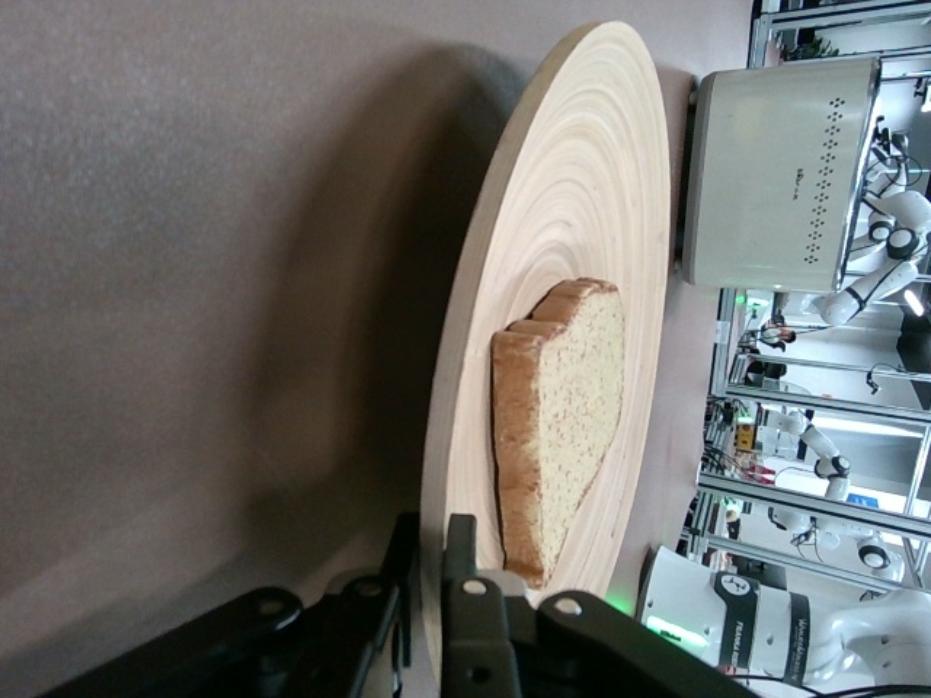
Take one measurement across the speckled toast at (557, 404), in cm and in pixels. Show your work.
True span ≈ 12.7 cm
Edge pixels: (557, 285), (557, 566)
Span in pixels = 566 − 285 = 281 px
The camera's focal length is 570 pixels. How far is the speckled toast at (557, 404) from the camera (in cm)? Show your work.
Depth = focal length × true span / span in pixels = 570 × 12.7 / 281 = 25.8 cm
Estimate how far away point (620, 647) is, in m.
0.098
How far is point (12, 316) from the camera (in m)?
0.095
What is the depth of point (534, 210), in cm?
21.9
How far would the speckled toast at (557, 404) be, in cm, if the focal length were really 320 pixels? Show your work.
Depth = focal length × true span / span in pixels = 320 × 12.7 / 281 = 14.5 cm
